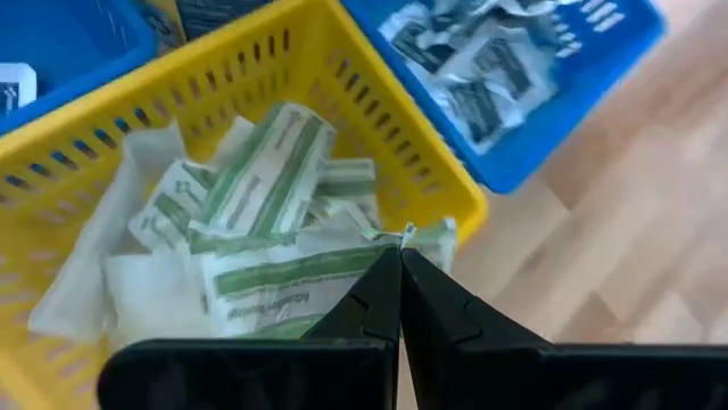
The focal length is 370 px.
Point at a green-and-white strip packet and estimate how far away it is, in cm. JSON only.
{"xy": [262, 193], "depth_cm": 14.1}
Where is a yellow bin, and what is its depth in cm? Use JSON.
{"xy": [294, 55], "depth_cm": 16.1}
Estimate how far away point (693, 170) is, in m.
0.27
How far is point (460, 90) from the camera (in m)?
0.19
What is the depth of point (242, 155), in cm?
14.9
